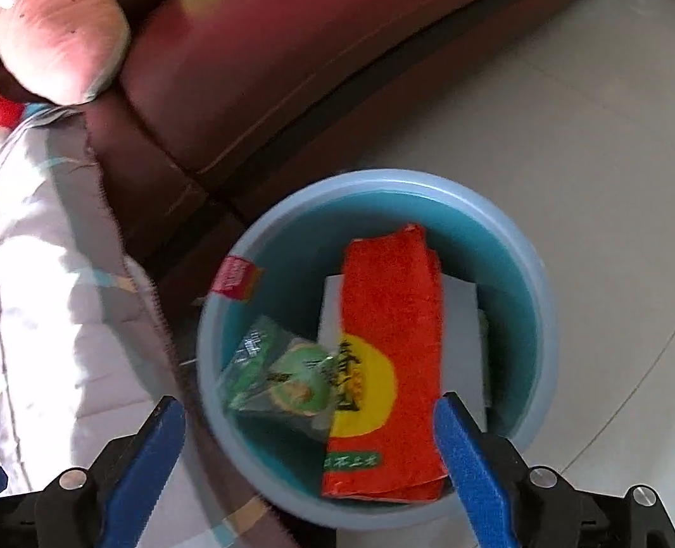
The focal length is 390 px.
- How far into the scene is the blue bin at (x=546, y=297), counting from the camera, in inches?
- about 8.0 in
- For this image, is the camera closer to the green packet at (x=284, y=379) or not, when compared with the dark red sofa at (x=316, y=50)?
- yes
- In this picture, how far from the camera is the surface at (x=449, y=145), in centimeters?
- about 77.0 cm
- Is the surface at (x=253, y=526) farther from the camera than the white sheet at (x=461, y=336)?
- no
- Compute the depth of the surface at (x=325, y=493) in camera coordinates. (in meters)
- about 0.204 m
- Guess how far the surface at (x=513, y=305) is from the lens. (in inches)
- about 10.0 in
